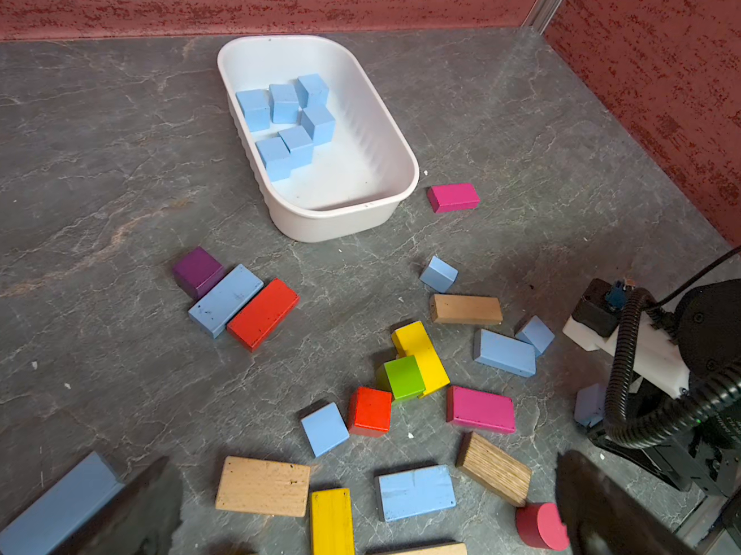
**Question:** Which way does the blue block at (81, 493) travel if it's shoved outward, away from the photo's middle, left or right?
**Answer:** left

**Question:** To grab the blue block at (81, 493) from the side while staying clear of the blue cube at (318, 122), approach from its right or left side, camera's view?
**Answer:** left

**Question:** A horizontal line sweeps up the photo from the bottom edge. Which of the pink block at (476, 409) or the blue cube at (318, 122) does it touch first?
**Answer:** the pink block

**Question:** For someone facing the camera, would it be right to tell them the blue cube at (318, 122) is on their right compared to the pink block at (476, 409)?
**Answer:** yes

